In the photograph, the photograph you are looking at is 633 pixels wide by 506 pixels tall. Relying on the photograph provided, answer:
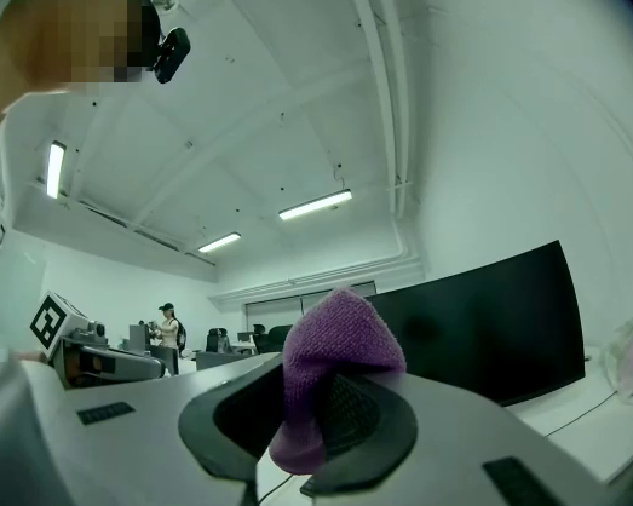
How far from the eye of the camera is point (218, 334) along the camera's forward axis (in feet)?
12.411

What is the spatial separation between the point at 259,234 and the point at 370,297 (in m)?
4.209

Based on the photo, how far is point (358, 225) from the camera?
13.187ft

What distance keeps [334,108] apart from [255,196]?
6.755 feet

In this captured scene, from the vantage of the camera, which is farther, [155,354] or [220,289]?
[220,289]

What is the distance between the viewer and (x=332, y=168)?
9.577 ft

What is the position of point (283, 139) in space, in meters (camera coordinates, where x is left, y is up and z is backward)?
(0.435, 1.590, -2.320)

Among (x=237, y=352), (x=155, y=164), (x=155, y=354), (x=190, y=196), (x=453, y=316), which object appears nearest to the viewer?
(x=453, y=316)

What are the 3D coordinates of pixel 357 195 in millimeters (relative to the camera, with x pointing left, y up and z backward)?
(-810, 1129, -3497)

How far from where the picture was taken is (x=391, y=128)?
1.661m

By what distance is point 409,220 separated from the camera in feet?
11.849

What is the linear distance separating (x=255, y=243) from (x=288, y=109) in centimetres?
352.9

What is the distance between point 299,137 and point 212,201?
6.811 feet

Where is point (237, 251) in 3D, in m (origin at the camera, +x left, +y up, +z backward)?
(2.298, 0.071, -5.049)

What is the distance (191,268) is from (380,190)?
520.9 centimetres

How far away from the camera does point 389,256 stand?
10.699 ft

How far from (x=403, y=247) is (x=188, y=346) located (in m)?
5.331

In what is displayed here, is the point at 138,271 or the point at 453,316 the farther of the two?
the point at 138,271

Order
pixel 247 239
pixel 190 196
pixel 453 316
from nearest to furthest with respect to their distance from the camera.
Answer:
pixel 453 316
pixel 190 196
pixel 247 239

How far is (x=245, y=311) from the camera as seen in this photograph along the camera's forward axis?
484.9 cm

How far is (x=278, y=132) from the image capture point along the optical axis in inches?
86.54

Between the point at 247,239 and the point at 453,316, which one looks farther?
the point at 247,239

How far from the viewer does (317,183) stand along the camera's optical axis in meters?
3.203
